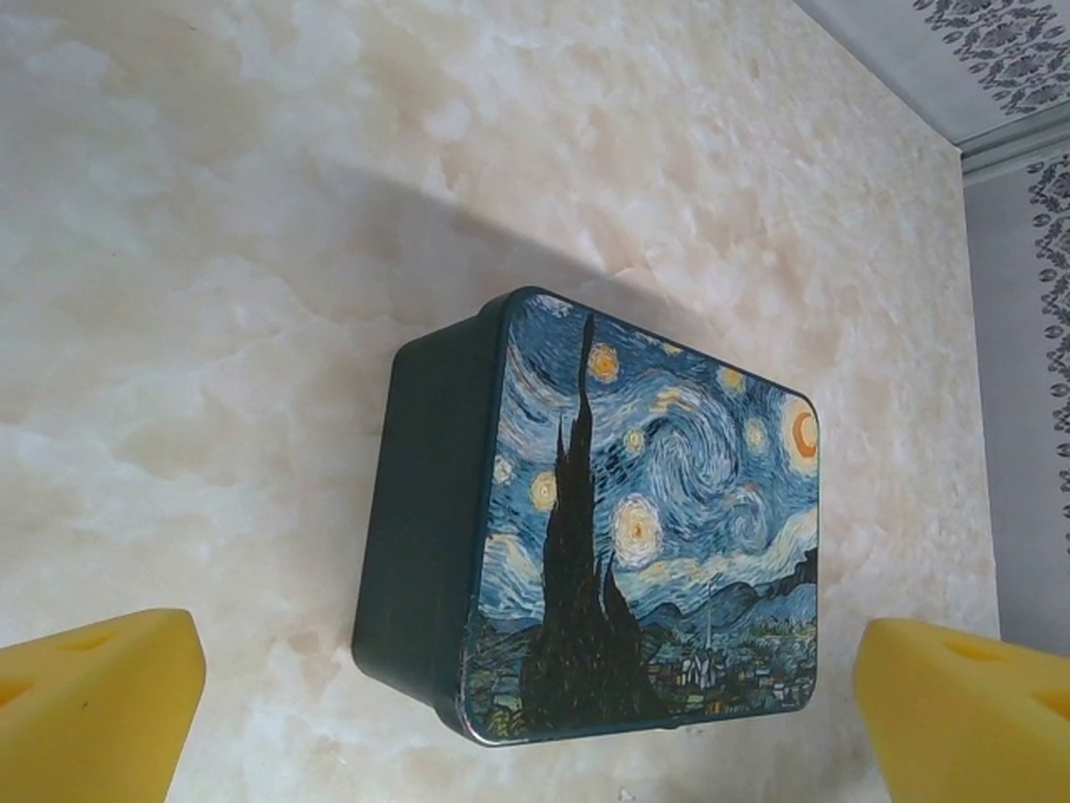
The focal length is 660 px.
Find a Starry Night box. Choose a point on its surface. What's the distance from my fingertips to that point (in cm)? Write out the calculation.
Where the fingertips would meet: pixel (529, 647), depth ≈ 9.4 cm
Starry Night box: pixel (592, 552), depth ≈ 19.9 cm
Ahead = object depth − fingertip depth = 19.9 − 9.4 = 10.5 cm
Right of the fingertips ≈ 2.0 cm
Down from the fingertips ≈ 1.0 cm
Distance = √(ahead² + right² + down²) = √(10.5² + 2.0² + 1.0²) = 10.7 cm
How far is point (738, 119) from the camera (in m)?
0.42
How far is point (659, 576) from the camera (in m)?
0.22
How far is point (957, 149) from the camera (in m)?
0.67
